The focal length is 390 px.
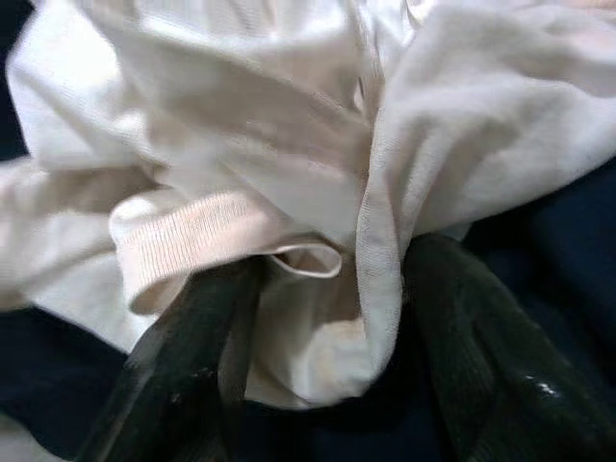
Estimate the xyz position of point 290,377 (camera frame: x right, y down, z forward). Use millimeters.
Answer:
(-6, 38, 102)

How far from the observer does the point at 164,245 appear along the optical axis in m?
0.076

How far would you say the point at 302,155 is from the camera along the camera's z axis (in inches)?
3.16

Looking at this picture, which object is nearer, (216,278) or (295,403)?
(216,278)

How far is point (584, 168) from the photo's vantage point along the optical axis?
0.089m

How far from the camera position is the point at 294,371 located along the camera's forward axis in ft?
0.334

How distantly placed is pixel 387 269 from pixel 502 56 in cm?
5.4

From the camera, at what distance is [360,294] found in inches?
3.33

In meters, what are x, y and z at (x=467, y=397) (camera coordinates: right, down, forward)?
(0.027, 0.029, 0.067)

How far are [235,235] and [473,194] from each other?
0.174 ft

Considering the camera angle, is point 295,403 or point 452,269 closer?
point 452,269

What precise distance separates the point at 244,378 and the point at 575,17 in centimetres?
11.0

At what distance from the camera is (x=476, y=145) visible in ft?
0.276

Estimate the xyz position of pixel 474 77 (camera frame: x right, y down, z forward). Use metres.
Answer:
(0.036, -0.033, 0.086)

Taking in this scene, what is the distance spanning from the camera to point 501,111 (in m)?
0.084

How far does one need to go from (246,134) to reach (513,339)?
0.058 m

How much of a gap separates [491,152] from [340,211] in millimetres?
35

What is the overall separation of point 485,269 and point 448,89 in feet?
0.128

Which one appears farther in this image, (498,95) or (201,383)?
(498,95)

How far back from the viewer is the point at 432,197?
0.288ft

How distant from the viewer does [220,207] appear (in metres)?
0.079
